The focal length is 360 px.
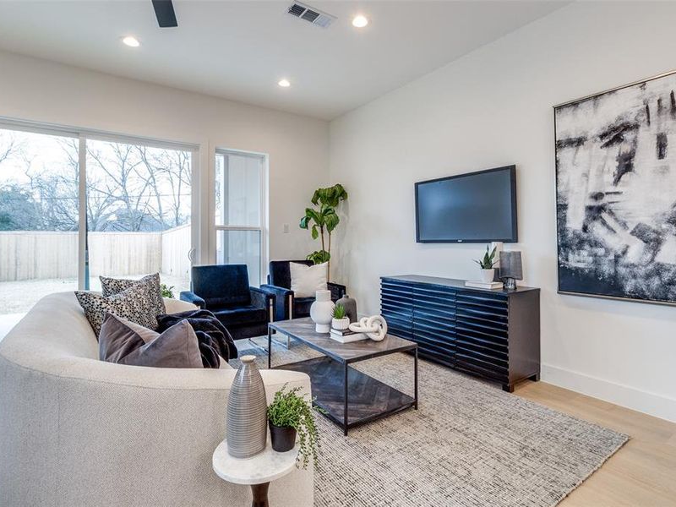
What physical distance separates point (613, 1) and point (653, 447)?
2903 mm

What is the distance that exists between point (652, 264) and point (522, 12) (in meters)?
2.14

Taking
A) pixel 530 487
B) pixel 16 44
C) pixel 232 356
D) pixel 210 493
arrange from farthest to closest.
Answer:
pixel 16 44, pixel 232 356, pixel 530 487, pixel 210 493

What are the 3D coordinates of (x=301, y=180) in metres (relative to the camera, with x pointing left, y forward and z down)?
(0.54, 5.26, -1.08)

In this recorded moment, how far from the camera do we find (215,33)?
3.11m

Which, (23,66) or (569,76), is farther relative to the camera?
(23,66)

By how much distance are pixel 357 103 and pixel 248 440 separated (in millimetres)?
4578

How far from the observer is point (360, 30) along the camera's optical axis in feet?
10.1

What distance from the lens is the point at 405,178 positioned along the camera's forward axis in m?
4.21

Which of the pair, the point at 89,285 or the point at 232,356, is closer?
the point at 232,356

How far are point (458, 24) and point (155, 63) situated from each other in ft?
9.67

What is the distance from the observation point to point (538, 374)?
114 inches

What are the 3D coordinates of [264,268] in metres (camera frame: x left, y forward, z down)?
(1.03, 5.02, 0.21)

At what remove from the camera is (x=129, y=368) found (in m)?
1.08

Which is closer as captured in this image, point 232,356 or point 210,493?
point 210,493

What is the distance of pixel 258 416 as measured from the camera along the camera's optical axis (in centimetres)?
101

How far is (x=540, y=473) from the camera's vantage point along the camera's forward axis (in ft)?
5.69

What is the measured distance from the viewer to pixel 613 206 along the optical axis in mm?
2439

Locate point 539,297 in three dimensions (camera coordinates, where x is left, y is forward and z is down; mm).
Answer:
(-1685, 2928, 369)

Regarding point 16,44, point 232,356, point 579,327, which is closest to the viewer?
point 232,356

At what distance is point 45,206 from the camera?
3.78m

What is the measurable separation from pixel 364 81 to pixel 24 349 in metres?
3.92

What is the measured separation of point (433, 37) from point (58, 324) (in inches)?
135
